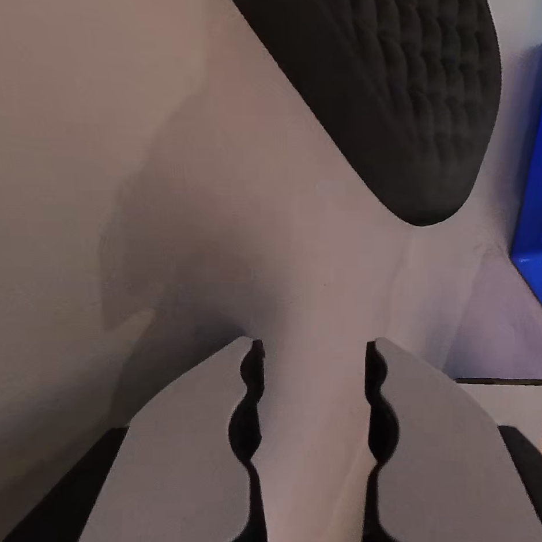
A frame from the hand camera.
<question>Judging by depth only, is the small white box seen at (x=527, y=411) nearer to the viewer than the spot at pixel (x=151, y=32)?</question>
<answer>no</answer>
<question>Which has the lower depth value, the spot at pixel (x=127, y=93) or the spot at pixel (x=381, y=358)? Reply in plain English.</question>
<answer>The spot at pixel (x=381, y=358) is in front.</answer>
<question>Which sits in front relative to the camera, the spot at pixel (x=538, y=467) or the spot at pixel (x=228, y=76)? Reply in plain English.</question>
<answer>The spot at pixel (x=538, y=467) is in front.</answer>
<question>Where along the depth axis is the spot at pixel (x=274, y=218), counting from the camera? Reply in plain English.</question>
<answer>162 millimeters or so.</answer>
